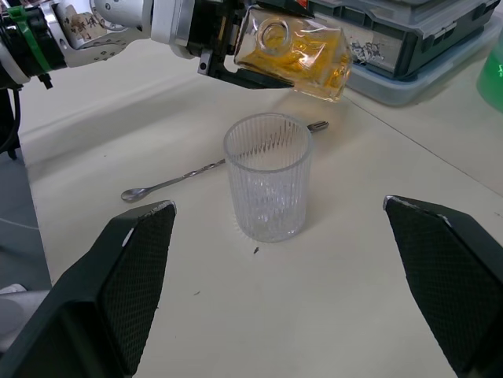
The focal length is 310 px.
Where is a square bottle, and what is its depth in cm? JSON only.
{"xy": [295, 51], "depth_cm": 23.6}
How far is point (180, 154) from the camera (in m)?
0.360
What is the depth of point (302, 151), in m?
0.241
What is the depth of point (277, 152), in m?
0.269
